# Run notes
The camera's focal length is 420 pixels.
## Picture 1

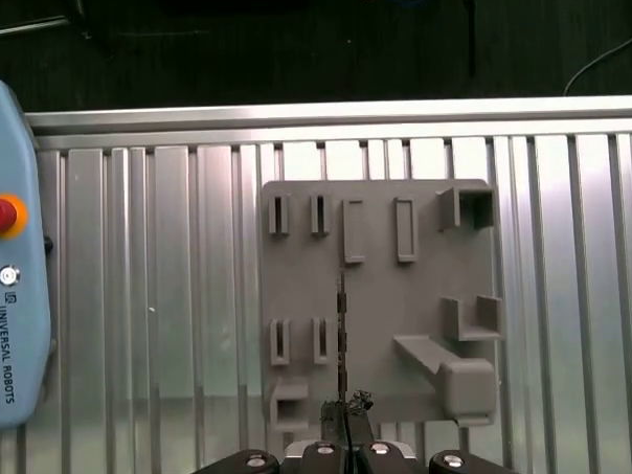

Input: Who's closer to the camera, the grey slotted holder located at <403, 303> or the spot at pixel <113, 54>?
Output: The grey slotted holder located at <403, 303> is closer.
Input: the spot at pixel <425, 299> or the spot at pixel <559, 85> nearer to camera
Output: The spot at pixel <425, 299> is the nearer one.
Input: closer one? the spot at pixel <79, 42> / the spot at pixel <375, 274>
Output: Going with the spot at pixel <375, 274>.
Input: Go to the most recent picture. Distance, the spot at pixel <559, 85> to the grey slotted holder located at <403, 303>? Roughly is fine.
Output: 116 cm or so.
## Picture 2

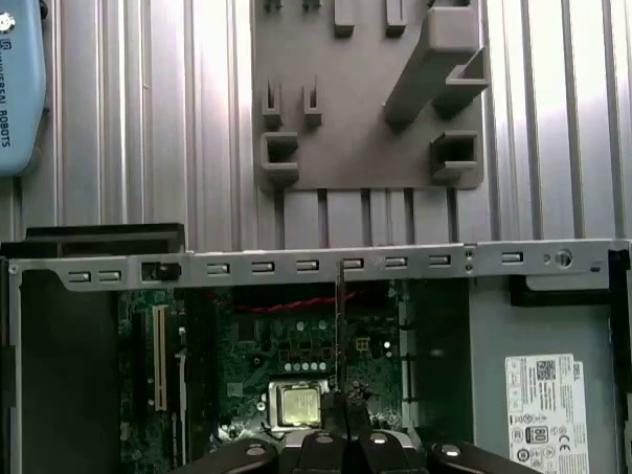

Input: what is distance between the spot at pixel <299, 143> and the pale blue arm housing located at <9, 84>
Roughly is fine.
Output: approx 25 cm
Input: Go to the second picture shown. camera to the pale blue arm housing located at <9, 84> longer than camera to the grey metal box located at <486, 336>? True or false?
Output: true
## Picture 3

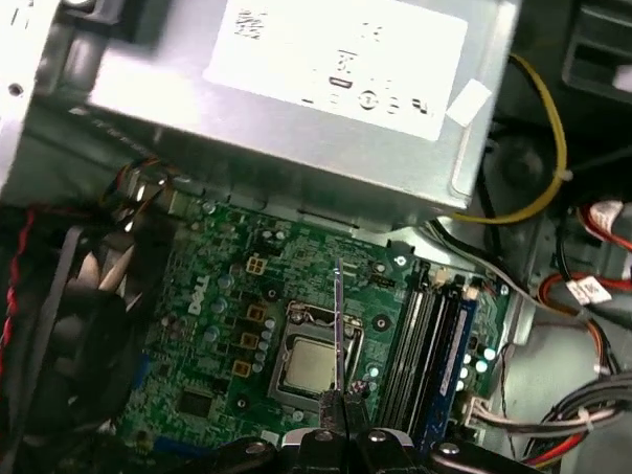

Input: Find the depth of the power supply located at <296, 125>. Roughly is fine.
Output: The power supply located at <296, 125> sits about 14 cm away.
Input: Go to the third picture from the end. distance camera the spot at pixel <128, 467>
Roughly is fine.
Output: Looks like 36 cm.
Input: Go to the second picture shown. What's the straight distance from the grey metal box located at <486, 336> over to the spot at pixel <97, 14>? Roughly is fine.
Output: Approximately 42 cm.
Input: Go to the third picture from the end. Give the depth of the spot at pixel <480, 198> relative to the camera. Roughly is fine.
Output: I'd estimate 36 cm.
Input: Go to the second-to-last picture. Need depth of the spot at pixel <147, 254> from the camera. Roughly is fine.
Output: Roughly 22 cm from the viewpoint.
